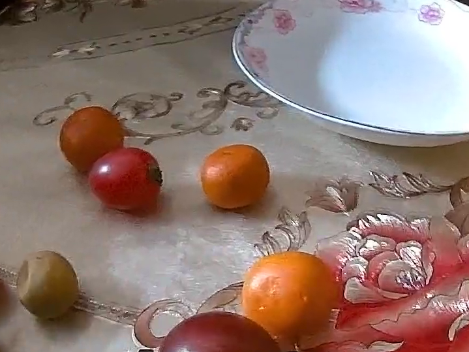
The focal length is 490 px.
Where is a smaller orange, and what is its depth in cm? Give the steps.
Position in the image: (235, 173)
Edge pixels: (202, 183), (269, 169)
Size in pixels = √((269 - 202)² + (183 - 169)²) = 68 px
True size ≈ 3.0 cm
Depth = focal length · true size / size in pixels = 490 · 3.0 / 68 = 21.6 cm
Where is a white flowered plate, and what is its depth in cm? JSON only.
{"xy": [384, 64], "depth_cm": 28.4}
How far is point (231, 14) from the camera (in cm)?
35.4
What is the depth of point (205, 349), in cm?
12.2
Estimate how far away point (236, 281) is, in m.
0.197
